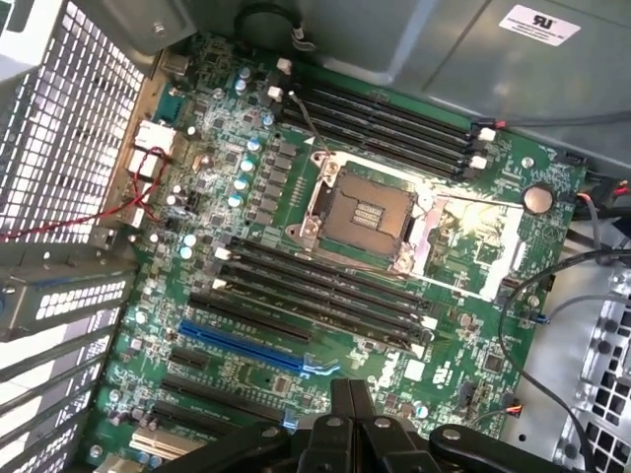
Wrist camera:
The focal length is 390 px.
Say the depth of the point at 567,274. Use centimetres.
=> 29.5 cm
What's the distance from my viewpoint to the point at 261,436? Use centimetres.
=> 9.8 cm
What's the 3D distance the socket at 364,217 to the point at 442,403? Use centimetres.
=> 14.6 cm
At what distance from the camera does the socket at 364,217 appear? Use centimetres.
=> 27.9 cm
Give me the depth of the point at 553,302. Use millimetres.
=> 294 mm
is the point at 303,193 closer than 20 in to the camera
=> yep
